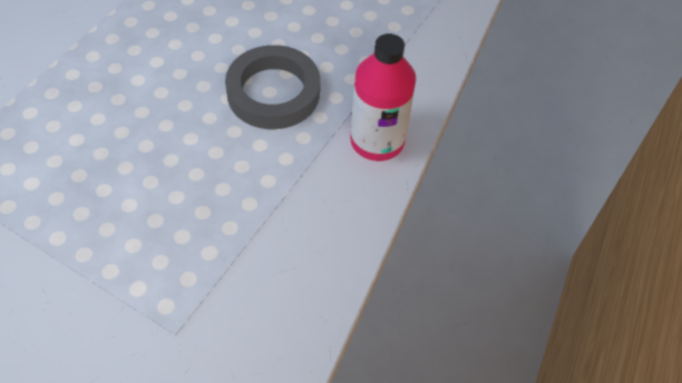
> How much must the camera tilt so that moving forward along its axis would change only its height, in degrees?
approx. 33°
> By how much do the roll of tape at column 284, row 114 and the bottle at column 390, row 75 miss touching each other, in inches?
approx. 2.0 inches
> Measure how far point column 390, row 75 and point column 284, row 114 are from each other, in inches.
approx. 6.1 inches
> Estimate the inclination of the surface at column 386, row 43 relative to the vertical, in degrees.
approx. 90°
